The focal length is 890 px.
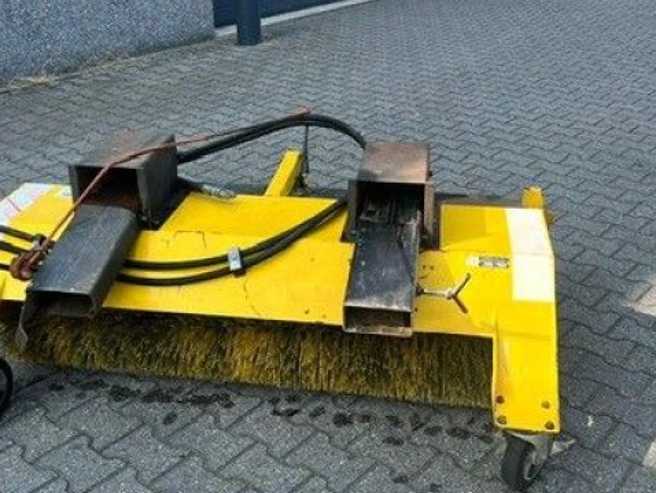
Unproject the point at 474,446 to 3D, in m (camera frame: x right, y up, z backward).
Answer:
(0.48, -0.65, -2.95)

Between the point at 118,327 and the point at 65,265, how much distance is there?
511 mm

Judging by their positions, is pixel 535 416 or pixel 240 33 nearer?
pixel 535 416

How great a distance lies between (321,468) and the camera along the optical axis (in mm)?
2851

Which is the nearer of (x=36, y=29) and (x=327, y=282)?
(x=327, y=282)

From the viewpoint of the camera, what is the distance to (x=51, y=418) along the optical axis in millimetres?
3057

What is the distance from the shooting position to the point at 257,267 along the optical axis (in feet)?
9.46

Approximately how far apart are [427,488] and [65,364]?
1367 mm

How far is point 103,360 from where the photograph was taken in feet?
10.5

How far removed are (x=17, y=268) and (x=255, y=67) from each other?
492 centimetres

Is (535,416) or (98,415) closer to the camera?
(535,416)

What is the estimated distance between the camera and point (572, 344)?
3526 mm

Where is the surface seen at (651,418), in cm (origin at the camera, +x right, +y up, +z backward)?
(110, -59, -312)

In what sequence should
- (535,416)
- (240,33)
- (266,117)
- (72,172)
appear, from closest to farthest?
(535,416), (72,172), (266,117), (240,33)

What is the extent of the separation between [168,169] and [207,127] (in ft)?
9.26

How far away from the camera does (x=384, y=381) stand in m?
3.06

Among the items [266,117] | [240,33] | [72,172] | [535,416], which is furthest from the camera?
[240,33]

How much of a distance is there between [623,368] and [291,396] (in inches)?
49.0

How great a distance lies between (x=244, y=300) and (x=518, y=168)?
9.37ft

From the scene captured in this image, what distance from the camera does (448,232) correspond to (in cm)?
304

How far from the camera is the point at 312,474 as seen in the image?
112 inches

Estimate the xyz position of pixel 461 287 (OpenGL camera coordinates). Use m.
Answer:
(0.40, -0.12, -2.68)

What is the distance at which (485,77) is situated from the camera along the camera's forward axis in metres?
7.23
